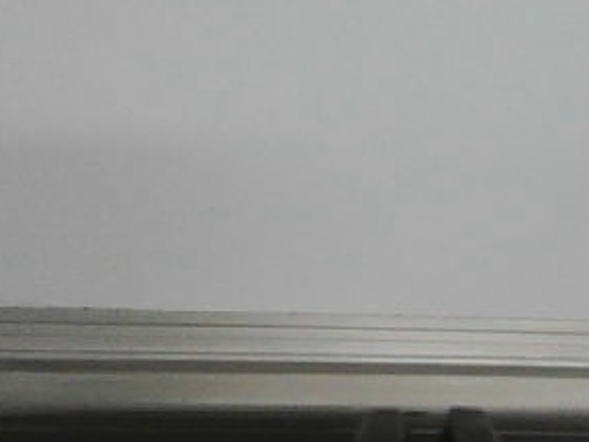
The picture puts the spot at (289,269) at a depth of 19.3 centimeters.
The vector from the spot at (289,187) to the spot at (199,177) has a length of 1.7 centimeters.
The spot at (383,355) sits 18.5 centimeters from the camera.
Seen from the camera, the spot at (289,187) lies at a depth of 19.4 centimeters.
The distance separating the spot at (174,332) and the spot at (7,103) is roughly 5.4 centimeters.
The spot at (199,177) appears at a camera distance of 19.6 centimeters.
